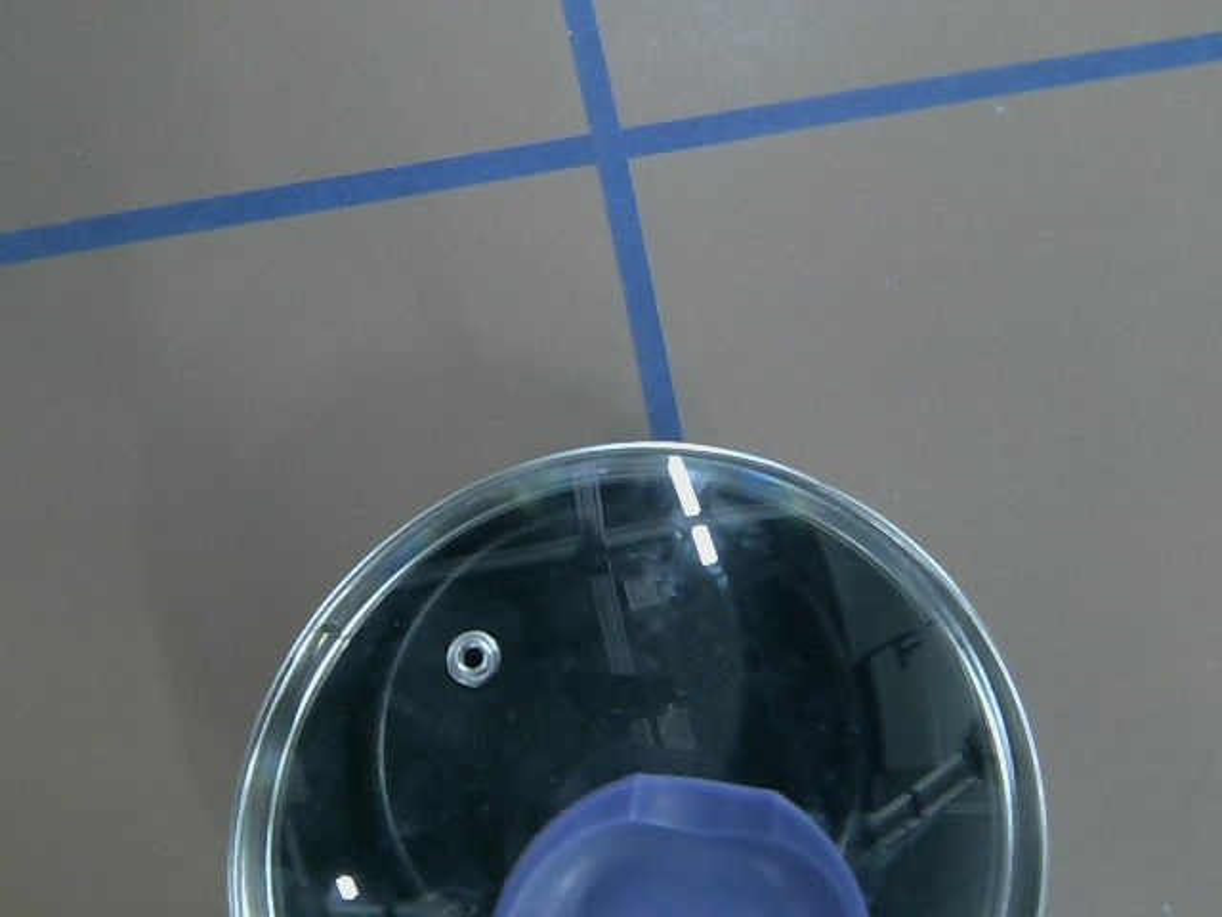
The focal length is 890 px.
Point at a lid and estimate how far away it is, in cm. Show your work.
Position in the image: (472, 679)
Endpoints: (277, 680), (1009, 680)
Apparent size = 1009 - 277 = 732 px
True size ≈ 17.5 cm
Depth = focal length × true size / apparent size = 890 × 17.5 / 732 = 21.3 cm
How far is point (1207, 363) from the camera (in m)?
0.300
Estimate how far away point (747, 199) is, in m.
0.290
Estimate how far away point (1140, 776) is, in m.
0.291
